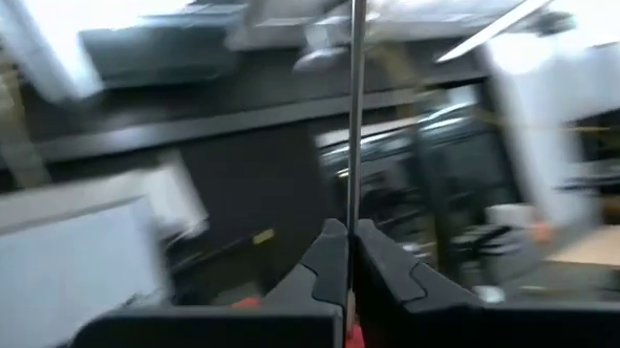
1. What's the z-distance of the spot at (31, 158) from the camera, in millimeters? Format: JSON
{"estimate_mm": 2861}
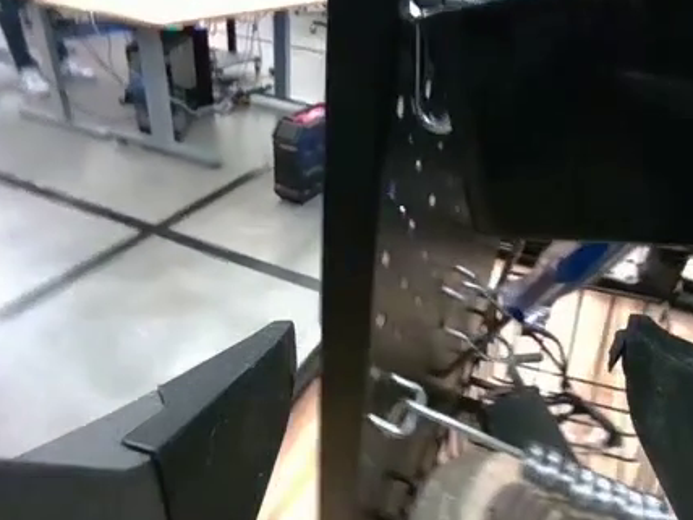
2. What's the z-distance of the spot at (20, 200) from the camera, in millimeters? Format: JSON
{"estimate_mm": 2581}
